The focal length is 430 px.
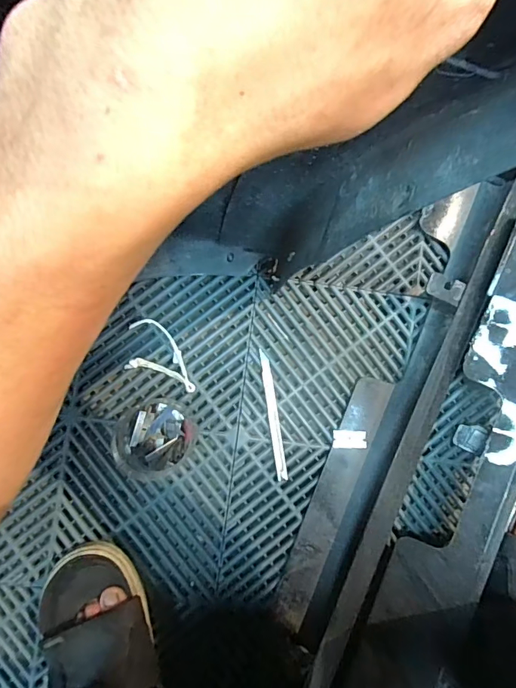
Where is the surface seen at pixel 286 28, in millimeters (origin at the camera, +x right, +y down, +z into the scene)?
(5, -56, 77)

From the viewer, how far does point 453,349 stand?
0.512m

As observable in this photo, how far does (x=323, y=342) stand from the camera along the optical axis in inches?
21.19

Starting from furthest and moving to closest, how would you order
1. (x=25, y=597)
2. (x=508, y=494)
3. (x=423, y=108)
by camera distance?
(x=25, y=597) → (x=508, y=494) → (x=423, y=108)

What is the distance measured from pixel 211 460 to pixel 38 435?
402 millimetres

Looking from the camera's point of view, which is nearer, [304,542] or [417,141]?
[417,141]

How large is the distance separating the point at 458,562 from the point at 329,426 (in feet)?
0.650

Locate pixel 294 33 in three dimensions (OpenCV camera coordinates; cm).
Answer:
(0.7, -5.6, 7.8)

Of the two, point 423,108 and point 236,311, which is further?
point 236,311

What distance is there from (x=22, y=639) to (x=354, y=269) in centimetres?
59.7

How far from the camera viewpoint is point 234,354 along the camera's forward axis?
1.743 ft

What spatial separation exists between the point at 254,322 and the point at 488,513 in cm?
33.4

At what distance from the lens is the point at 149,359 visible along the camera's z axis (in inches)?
20.61

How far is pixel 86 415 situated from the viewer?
0.519 m

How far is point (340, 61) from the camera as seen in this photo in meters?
0.083

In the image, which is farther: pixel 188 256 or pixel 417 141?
pixel 188 256

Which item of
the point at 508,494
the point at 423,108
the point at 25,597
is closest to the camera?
the point at 423,108

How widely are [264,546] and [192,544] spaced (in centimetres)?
8.7

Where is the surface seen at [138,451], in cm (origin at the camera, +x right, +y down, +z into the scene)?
(-13.0, 11.8, 47.5)

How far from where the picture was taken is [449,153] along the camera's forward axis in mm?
218

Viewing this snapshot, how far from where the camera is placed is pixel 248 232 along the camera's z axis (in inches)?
18.62

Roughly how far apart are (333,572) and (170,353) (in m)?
0.326

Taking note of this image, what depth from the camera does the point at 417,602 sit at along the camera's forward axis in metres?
0.478
